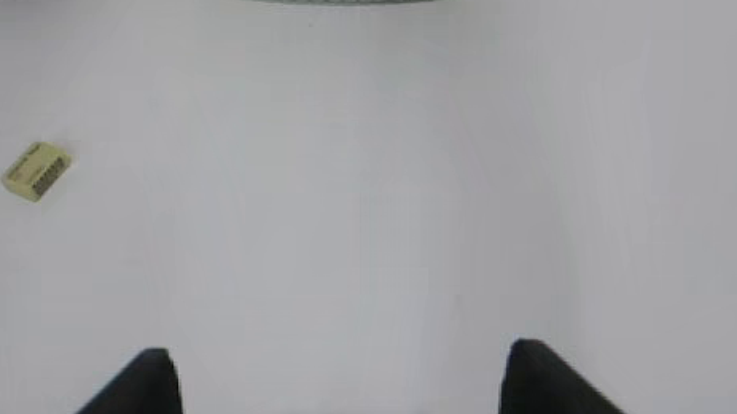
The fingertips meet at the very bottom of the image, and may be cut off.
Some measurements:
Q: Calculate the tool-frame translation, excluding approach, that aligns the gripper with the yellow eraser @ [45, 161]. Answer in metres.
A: In the gripper frame, pointing the fingers straight at the yellow eraser @ [45, 161] calls for a shift of 0.155 metres to the left and 0.064 metres down.
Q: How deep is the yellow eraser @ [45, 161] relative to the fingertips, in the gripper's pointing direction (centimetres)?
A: Measured along the approach axis, the fingertips are short of the yellow eraser @ [45, 161] by 30.8 centimetres.
